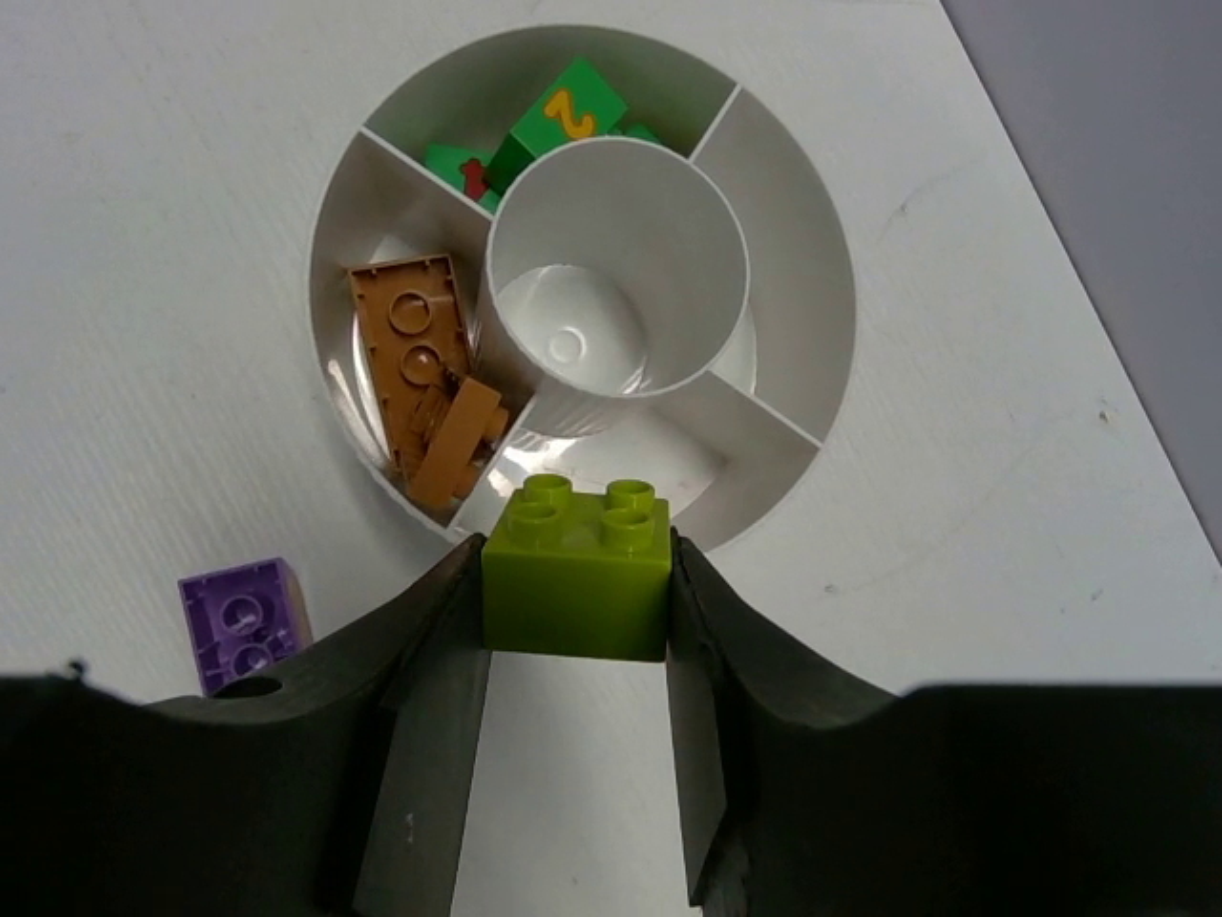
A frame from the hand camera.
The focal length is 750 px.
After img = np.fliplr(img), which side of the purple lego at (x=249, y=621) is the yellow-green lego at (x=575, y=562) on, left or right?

left

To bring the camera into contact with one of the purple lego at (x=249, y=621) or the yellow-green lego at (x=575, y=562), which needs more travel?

the purple lego

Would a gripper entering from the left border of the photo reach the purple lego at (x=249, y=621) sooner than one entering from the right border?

yes

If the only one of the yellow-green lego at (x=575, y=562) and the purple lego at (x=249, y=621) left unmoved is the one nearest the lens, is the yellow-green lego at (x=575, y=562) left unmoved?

yes

